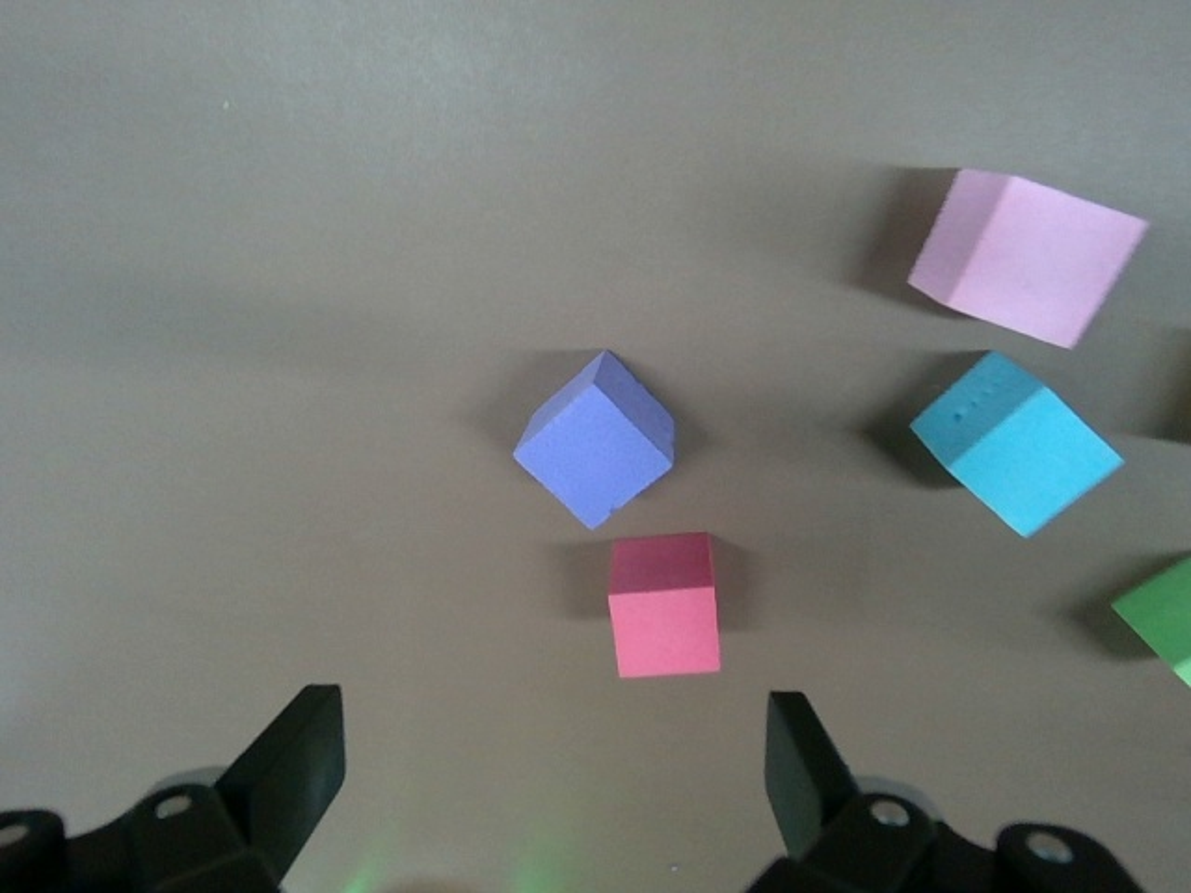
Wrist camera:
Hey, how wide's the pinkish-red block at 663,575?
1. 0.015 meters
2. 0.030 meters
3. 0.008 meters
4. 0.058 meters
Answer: 4
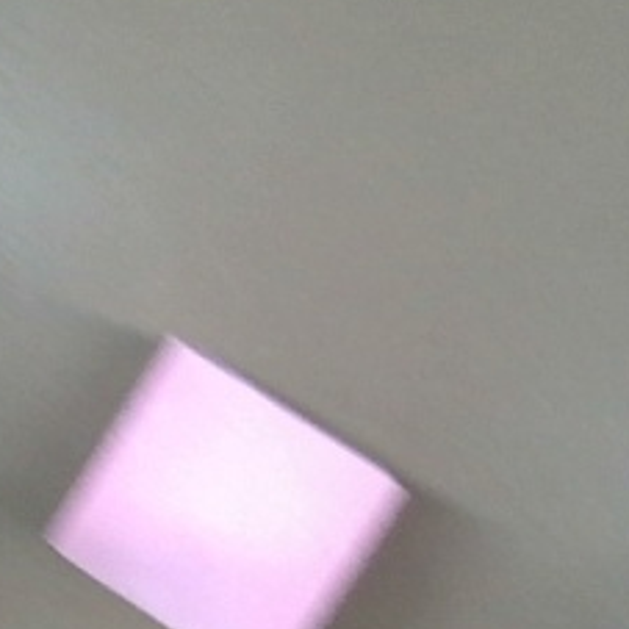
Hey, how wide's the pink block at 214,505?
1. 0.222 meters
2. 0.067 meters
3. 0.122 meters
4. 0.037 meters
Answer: 2
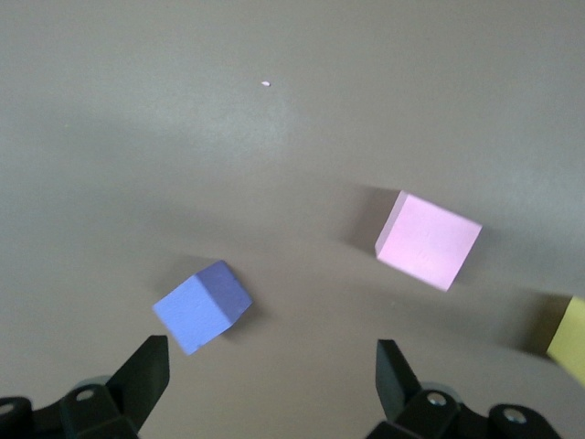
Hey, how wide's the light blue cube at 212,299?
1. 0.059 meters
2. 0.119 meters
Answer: 1
